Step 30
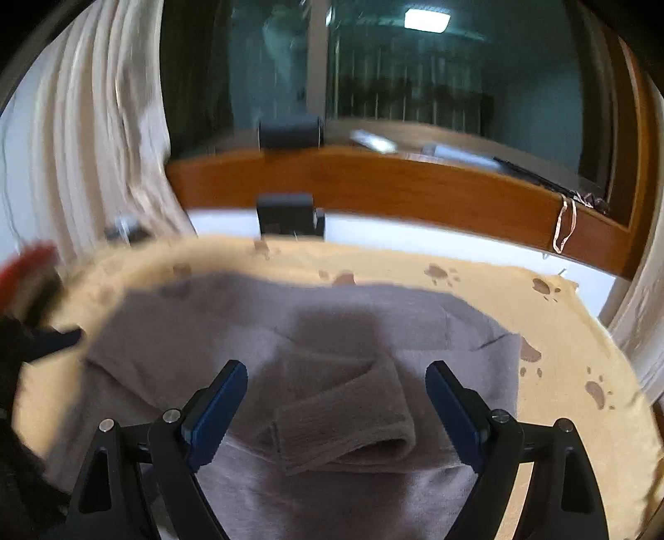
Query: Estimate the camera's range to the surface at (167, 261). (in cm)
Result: 39 centimetres
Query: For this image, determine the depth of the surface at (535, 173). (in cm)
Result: 31 centimetres
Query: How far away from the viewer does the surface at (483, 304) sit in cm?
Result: 29 centimetres
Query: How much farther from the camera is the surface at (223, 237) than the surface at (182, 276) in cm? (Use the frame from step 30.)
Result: 13 centimetres
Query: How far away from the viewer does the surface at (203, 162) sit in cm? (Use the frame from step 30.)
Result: 41 centimetres
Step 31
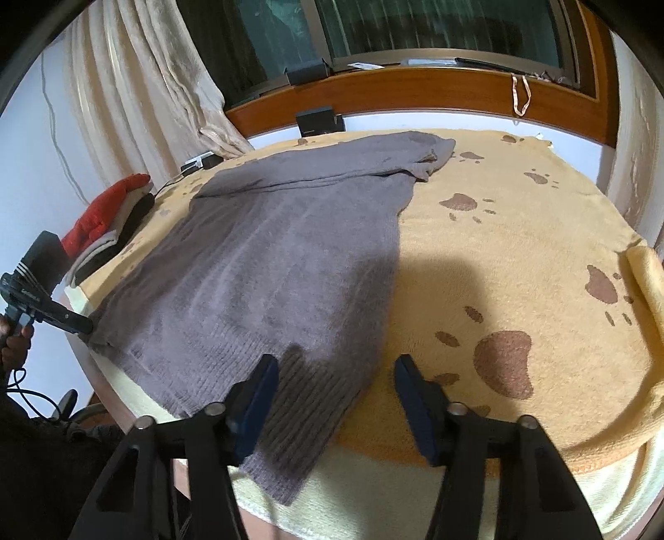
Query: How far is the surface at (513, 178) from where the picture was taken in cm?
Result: 25 centimetres
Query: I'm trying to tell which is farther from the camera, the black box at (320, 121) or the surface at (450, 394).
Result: the black box at (320, 121)
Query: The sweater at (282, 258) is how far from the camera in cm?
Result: 21 centimetres
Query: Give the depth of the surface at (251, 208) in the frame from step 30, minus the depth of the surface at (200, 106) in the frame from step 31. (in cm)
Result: -12 centimetres
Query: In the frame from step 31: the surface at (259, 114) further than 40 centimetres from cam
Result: yes
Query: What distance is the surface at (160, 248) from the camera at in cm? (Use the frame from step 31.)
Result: 31 centimetres
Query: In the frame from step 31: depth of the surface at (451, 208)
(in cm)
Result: 22 centimetres
